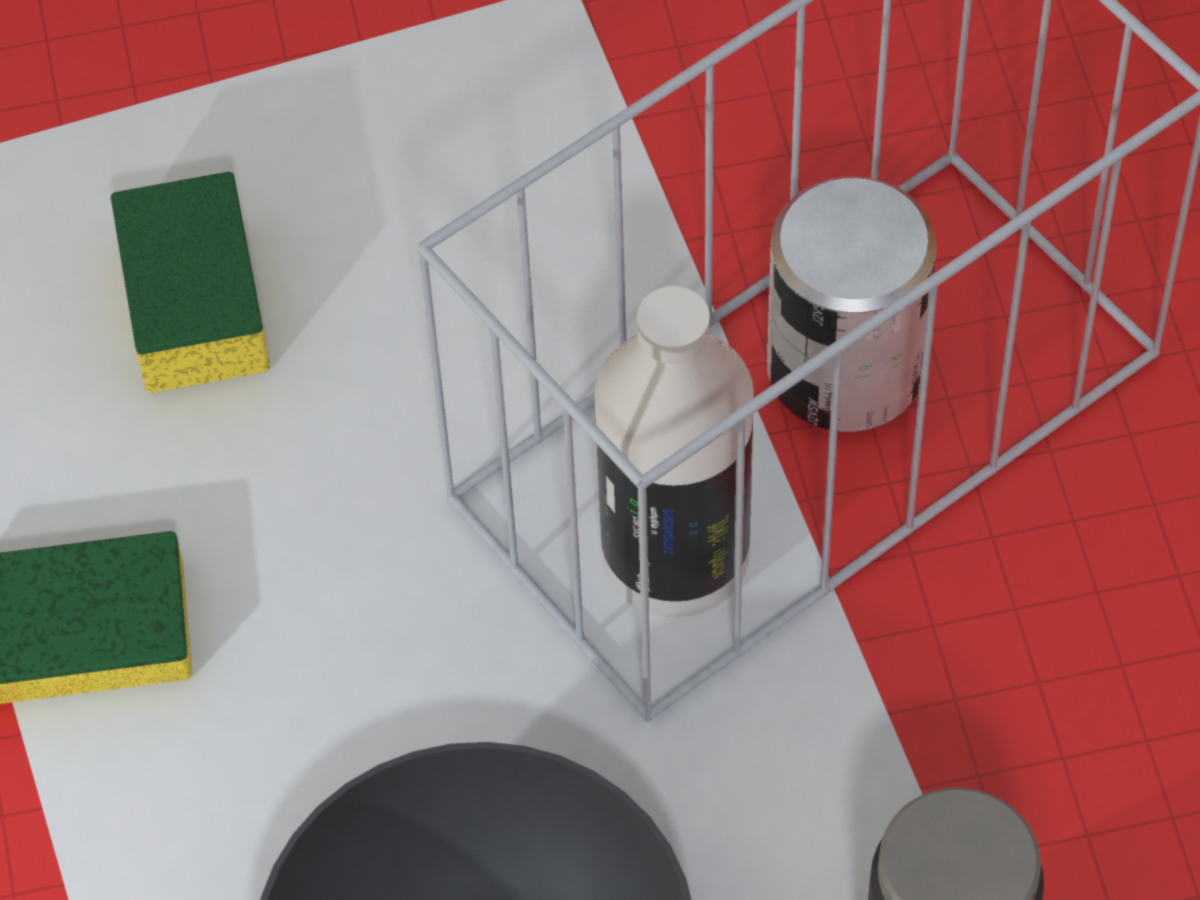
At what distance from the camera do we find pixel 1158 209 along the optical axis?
1741mm

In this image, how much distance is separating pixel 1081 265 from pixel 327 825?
1.562 ft

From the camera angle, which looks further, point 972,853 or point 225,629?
point 225,629

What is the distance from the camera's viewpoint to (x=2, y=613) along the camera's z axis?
63.36 inches

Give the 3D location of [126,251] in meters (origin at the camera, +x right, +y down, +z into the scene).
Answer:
(-0.224, -0.094, 1.692)

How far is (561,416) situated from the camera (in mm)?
1680

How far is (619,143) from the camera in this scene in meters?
1.530

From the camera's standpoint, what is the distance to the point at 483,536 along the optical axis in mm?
1648

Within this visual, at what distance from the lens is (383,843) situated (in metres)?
1.538

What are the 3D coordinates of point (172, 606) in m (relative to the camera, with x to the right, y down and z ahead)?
(-0.192, 0.070, 1.609)

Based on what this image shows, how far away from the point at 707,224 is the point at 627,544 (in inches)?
6.20

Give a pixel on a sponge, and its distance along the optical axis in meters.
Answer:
(189,282), 1.682 meters

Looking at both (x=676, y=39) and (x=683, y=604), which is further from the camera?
(x=676, y=39)

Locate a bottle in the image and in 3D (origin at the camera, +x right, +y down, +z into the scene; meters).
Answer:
(648, 426), at (0.020, -0.010, 1.506)

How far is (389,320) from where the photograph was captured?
1.717 m

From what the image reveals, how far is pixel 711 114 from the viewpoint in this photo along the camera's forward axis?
61.61 inches

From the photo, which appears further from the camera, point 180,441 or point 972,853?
point 180,441

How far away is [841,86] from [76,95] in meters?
0.382

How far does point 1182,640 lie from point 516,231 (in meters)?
0.380
